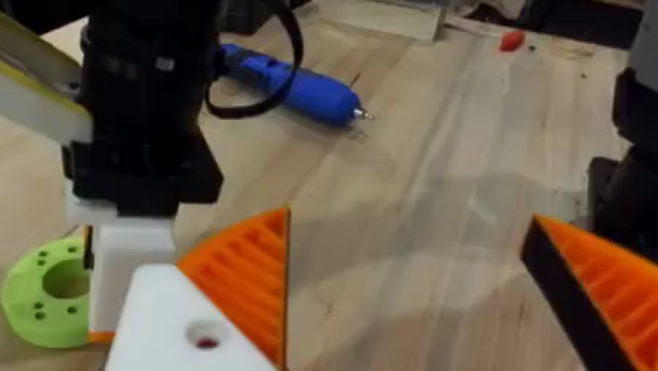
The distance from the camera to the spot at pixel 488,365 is 14.0 inches.
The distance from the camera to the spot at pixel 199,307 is 5.4 inches.
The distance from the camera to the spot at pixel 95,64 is 8.9 inches.
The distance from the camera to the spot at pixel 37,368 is 11.9 inches.
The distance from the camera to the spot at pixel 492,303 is 15.8 inches.
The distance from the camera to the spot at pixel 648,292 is 6.8 inches.
